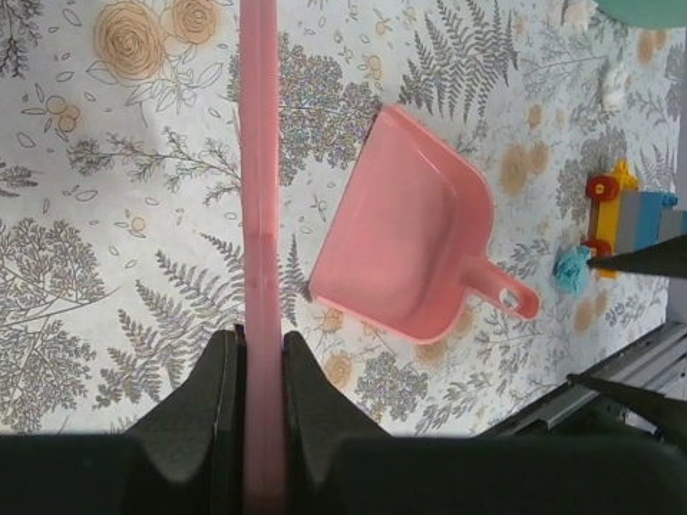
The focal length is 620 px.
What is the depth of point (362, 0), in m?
0.405
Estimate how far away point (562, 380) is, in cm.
65.2
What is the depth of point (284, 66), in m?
0.374
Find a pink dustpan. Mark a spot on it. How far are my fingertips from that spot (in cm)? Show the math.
Where the fingertips would meet: at (263, 338), depth ≈ 14.9 cm
Pink dustpan: at (402, 264), depth ≈ 46.4 cm
Ahead = object depth - fingertip depth = 46.4 - 14.9 = 31.5 cm
Right of the fingertips ≈ 10.0 cm
Down from the fingertips ≈ -1.5 cm
Straight-line distance = √(ahead² + right² + down²) = √(31.5² + 10.0² + (-1.5)²) = 33.1 cm
